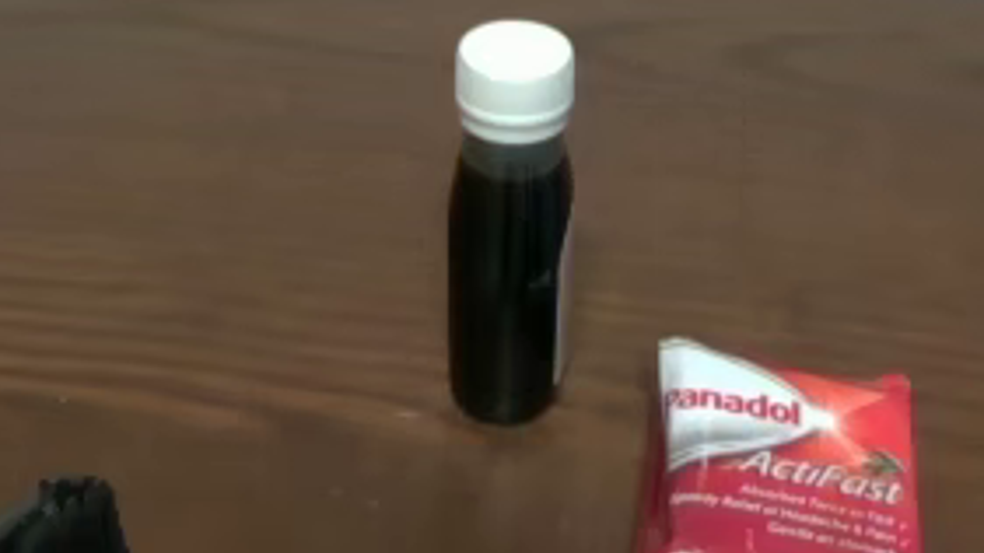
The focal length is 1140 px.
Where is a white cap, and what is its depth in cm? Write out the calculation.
Location: (516, 57)
Edge pixels: (514, 22), (514, 141)
Apparent size = 141 − 22 = 119 px
Actual size ≈ 3.0 cm
Distance = focal length × actual size / apparent size = 1140 × 3.0 / 119 = 28.7 cm
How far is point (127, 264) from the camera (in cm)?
37.2
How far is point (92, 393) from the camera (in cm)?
32.4
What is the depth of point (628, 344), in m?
0.36
